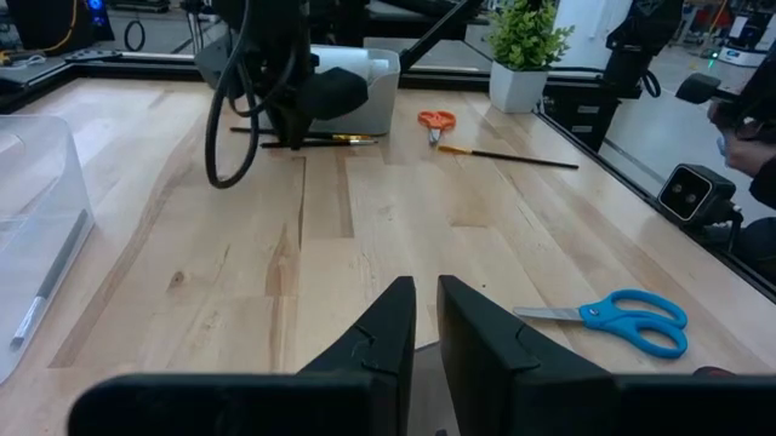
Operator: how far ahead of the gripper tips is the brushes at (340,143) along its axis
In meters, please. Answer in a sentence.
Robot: The fingertips would draw even with the brushes at (340,143) after a forward move of 0.365 m.
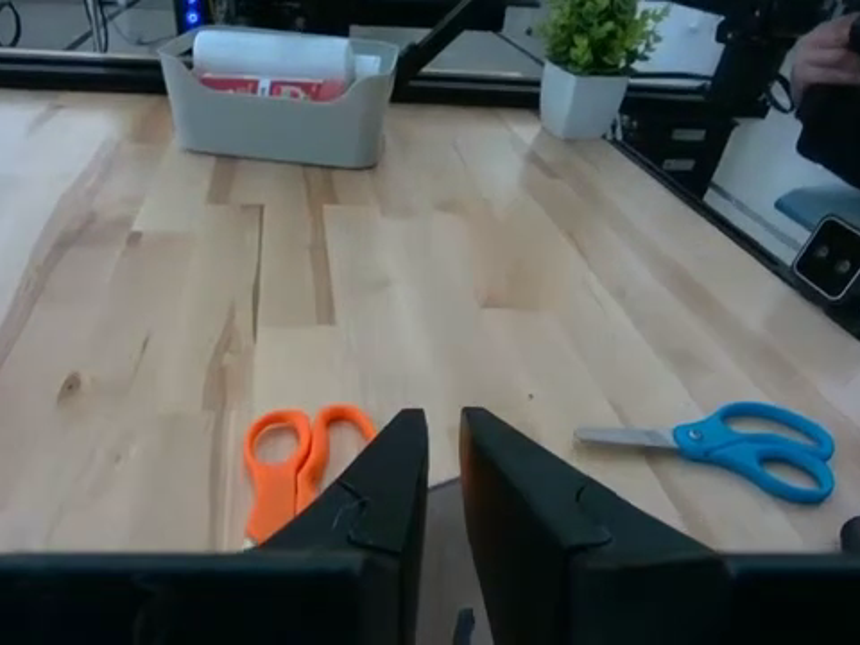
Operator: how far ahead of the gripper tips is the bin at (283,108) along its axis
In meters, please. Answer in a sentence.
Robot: The fingertips would draw even with the bin at (283,108) after a forward move of 0.418 m.
